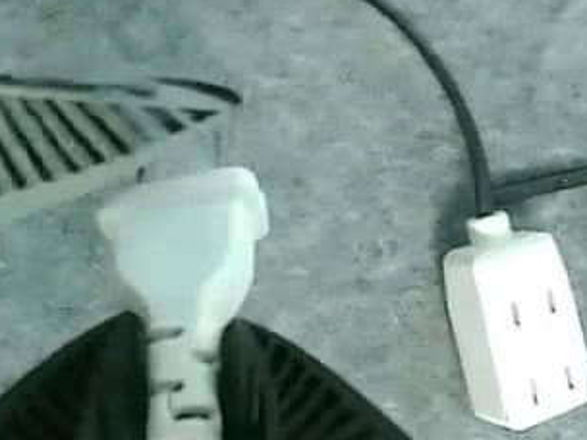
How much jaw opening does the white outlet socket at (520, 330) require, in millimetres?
Something like 32 mm.
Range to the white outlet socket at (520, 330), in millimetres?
Roughly 228 mm from the viewpoint.
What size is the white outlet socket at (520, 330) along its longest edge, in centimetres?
5.6 cm.
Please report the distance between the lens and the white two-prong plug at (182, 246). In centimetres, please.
It's roughly 13.8 cm from the lens.
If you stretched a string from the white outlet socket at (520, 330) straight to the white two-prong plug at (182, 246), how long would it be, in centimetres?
Somewhere around 12.5 cm.
